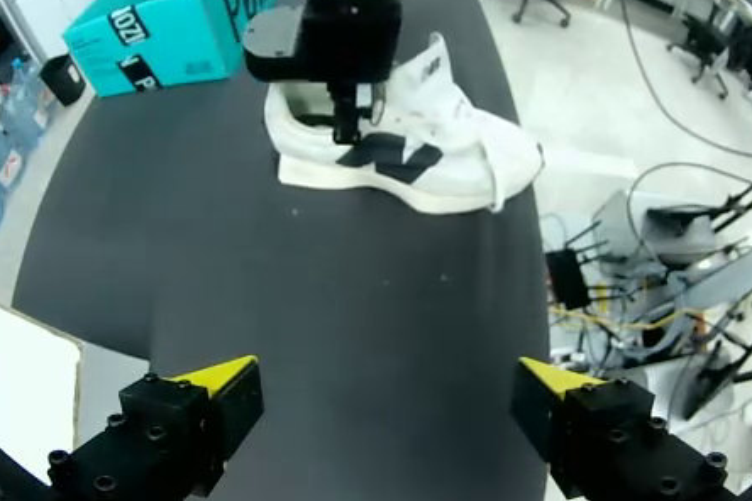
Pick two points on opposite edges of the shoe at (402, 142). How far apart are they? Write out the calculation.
Physical span ≈ 23.7 cm
Endpoints: (279, 180), (491, 115)
Span in the image = √((491 − 279)² + (180 − 115)²) = 222 px
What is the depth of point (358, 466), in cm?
26.0
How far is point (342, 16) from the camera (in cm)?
19.4
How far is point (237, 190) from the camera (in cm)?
37.3
